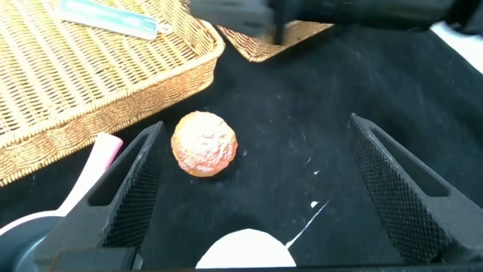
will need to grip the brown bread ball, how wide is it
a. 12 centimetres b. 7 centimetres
b
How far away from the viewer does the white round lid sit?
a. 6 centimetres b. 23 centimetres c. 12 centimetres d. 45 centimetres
b
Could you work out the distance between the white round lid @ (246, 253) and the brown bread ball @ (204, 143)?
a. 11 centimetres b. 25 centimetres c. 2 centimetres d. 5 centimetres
a
